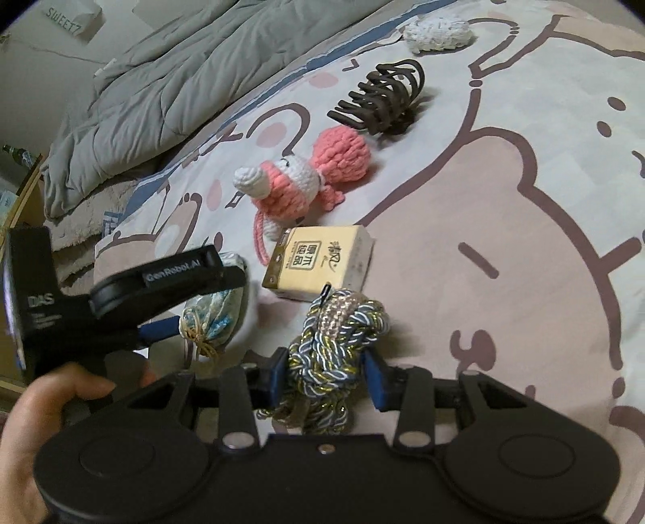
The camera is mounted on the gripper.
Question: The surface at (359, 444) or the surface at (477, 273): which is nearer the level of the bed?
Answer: the surface at (477, 273)

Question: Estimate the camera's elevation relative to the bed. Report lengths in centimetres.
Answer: 18.0 cm

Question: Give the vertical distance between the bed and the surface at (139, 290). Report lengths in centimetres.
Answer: 11.9 cm

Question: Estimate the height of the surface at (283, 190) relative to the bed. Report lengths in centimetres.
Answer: 4.9 cm

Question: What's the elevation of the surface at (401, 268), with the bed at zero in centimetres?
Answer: 0.0 cm

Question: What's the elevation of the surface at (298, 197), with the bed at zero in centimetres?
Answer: 3.6 cm

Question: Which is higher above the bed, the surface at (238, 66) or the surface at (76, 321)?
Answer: the surface at (76, 321)

